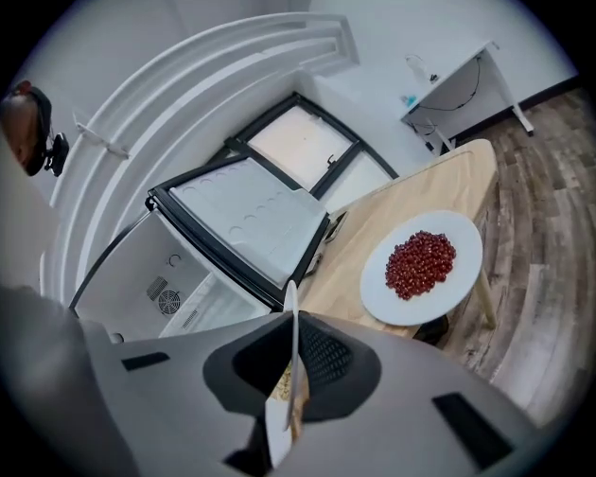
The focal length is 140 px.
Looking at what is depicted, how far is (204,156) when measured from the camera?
94.0 cm

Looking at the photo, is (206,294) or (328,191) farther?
(328,191)

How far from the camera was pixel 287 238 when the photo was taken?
1.262ft

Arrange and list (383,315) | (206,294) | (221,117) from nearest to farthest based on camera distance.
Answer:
(383,315) → (206,294) → (221,117)

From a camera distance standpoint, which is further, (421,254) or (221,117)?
(221,117)

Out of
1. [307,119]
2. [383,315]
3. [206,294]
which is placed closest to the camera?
[383,315]

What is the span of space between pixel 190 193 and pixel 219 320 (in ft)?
1.394

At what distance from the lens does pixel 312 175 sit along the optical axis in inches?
46.10

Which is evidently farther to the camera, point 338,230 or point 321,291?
point 338,230

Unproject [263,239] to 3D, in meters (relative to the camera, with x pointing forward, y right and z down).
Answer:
(0.365, -0.090, 0.004)

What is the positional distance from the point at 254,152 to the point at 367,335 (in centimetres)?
130.9

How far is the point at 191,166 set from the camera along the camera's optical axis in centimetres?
89.0

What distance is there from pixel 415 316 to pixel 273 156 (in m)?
1.317

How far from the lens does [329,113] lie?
3.813ft

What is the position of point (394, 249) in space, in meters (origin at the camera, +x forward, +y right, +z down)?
(0.177, 0.134, 0.015)

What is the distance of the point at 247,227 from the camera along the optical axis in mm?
367

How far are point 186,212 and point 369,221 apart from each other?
17.24 inches

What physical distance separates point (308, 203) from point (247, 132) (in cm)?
107.0

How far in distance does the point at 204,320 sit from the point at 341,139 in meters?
1.698

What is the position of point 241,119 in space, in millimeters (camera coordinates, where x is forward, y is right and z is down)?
(956, -469, -996)

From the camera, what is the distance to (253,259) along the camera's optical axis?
0.999 feet

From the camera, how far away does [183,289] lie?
1.350 feet

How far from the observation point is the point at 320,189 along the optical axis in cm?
114.7
